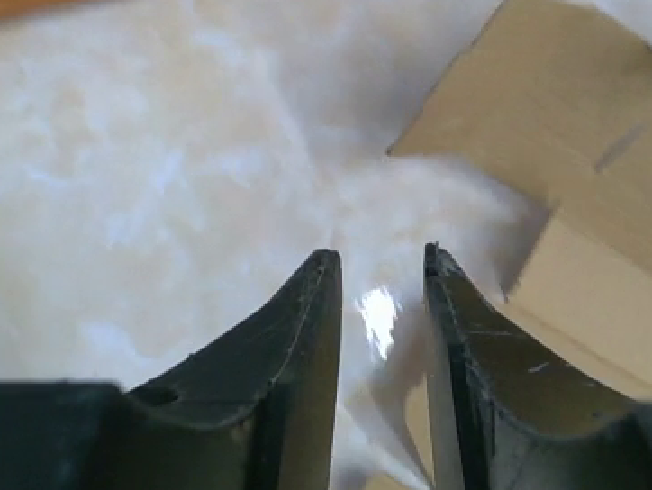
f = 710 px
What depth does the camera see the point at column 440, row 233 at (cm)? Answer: Roughly 32.7 centimetres
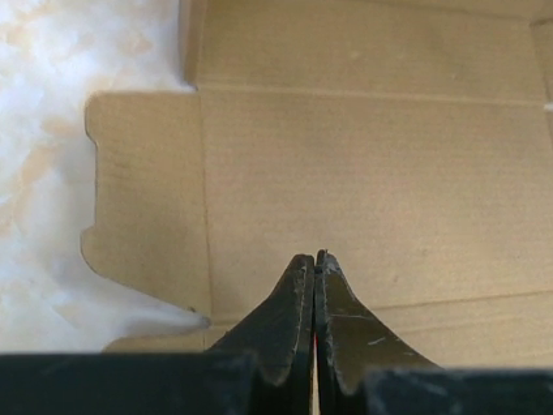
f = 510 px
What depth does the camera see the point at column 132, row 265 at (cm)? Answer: Roughly 18.0 centimetres
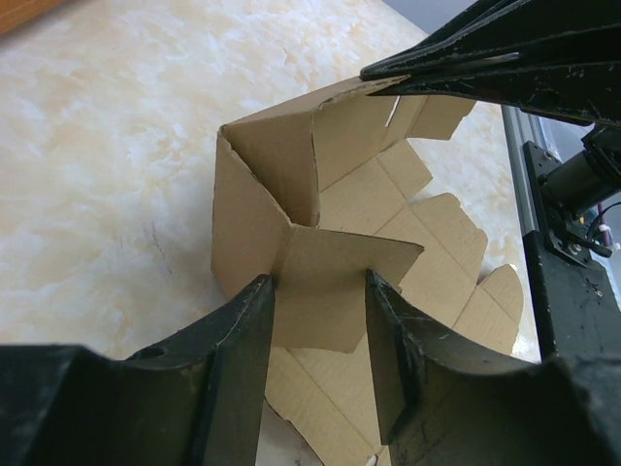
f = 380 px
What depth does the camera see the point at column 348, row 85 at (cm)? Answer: Roughly 15.8 centimetres
